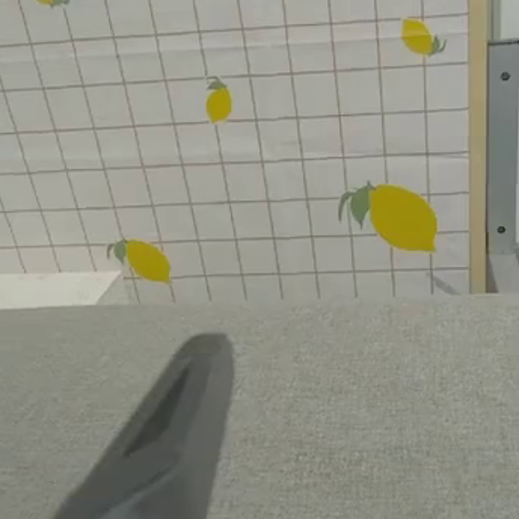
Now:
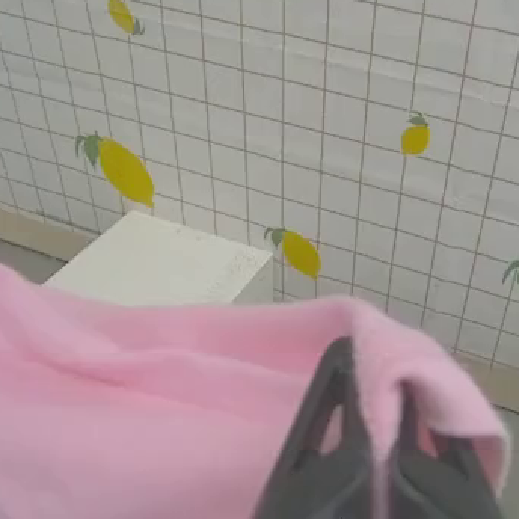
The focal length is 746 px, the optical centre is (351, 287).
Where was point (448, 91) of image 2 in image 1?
[234, 47]
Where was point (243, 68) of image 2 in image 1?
[44, 86]
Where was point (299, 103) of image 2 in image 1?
[105, 104]
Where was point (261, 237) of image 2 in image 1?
[105, 257]
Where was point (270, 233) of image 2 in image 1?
[112, 249]
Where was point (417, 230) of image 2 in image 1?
[248, 195]
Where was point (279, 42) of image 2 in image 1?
[71, 50]
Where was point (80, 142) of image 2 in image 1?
out of view
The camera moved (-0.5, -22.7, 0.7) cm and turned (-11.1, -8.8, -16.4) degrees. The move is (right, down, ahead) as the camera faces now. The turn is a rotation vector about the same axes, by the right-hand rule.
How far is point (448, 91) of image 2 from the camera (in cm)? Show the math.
Match in image 1: (234, 47)
Lens distortion: small
With the camera's turn undone = (234, 47) rotated by (11.1, 8.8, 16.4) degrees = (443, -131)
Disparity in y = -131 - 91 = -222 px
Pixels from centre = -131 - 287 = -418 px
Depth = (focal length · move down - pixels from centre · move ahead) / disparity = (746 · (-22.7) - (-418) · 0.7) / (-222) = (-16934.2 - (-292.6)) / (-222) = -16641.6 / (-222) = 75.0 cm
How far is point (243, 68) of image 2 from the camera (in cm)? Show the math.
Match in image 1: (44, 86)
Lens distortion: small
With the camera's turn undone = (44, 86) rotated by (11.1, 8.8, 16.4) degrees = (242, -133)
Disparity in y = -133 - 68 = -201 px
Pixels from centre = -133 - 287 = -420 px
Depth = (focal length · move down - pixels from centre · move ahead) / disparity = (746 · (-22.7) - (-420) · 0.7) / (-201) = (-16934.2 - (-294)) / (-201) = -16640.2 / (-201) = 82.8 cm
